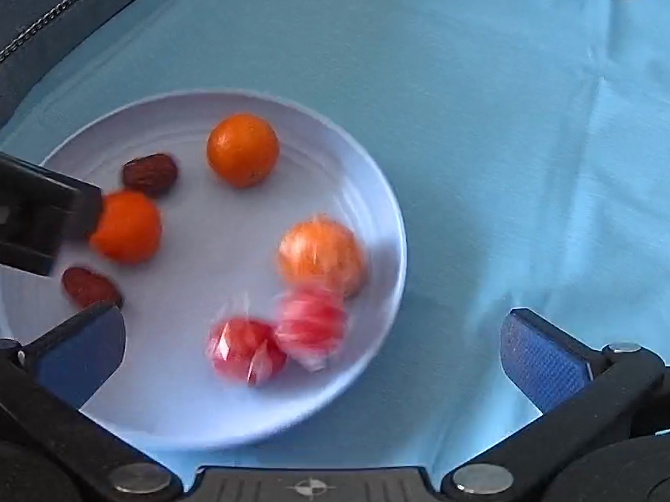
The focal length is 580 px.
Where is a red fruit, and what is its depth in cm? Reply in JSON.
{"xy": [242, 349], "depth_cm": 23.7}
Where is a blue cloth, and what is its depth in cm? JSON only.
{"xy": [561, 142], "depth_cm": 34.4}
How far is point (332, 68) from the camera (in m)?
0.381
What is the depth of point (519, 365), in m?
0.120
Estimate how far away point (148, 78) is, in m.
0.359
